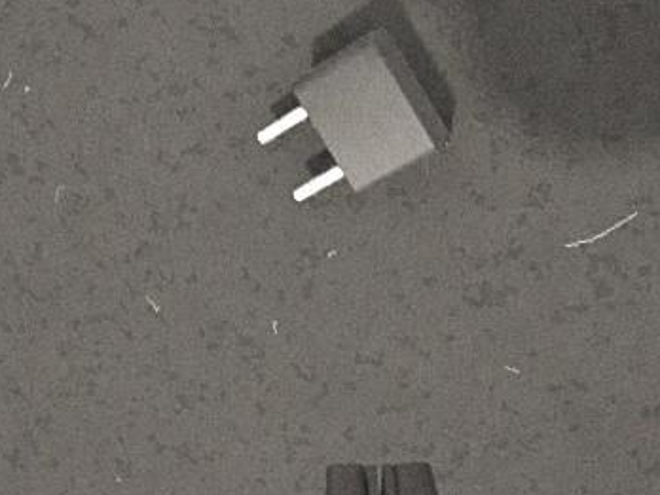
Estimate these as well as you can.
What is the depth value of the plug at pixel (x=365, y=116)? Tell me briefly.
Close to 0.197 m.
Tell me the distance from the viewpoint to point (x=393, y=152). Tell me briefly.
Point (x=393, y=152) sits about 0.198 m away.
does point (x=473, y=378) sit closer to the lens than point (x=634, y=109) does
nope
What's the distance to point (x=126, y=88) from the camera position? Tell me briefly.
0.235 m from the camera.
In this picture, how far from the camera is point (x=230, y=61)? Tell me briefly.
0.223 m or so.
